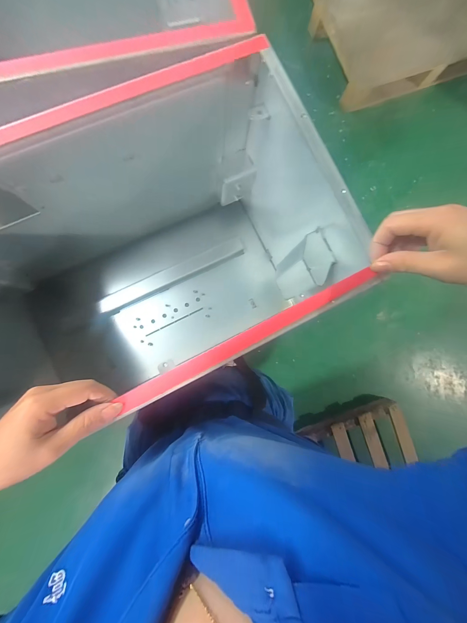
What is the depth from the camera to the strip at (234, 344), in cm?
23.2
